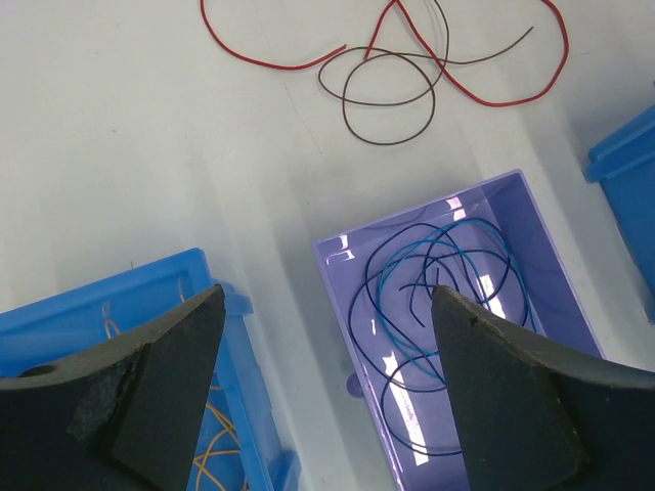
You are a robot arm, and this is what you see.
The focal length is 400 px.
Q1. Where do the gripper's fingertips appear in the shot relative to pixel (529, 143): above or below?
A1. Below

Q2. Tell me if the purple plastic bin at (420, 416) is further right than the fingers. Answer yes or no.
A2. Yes

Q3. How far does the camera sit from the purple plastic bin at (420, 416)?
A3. 33.4 cm

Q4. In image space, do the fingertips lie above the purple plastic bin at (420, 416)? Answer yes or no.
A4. Yes

